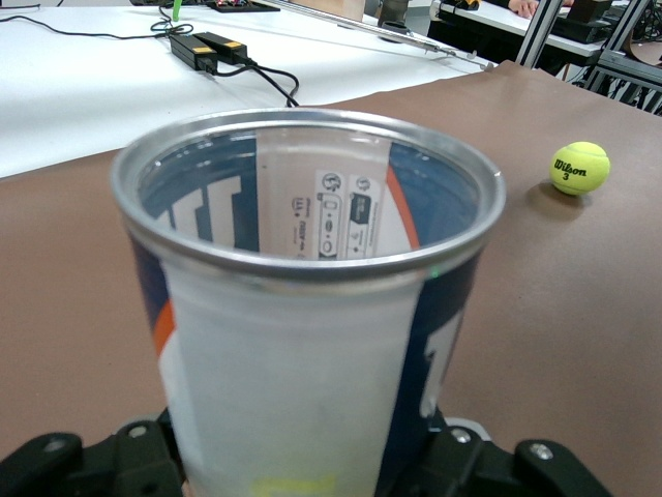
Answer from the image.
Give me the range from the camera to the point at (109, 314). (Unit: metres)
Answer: 0.291 metres
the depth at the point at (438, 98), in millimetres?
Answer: 737 millimetres
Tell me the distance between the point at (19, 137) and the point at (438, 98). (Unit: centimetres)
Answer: 63.9 centimetres
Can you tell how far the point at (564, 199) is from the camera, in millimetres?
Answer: 516 millimetres
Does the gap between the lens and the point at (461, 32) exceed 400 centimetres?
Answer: no
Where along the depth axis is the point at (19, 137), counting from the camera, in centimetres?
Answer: 46.0 centimetres
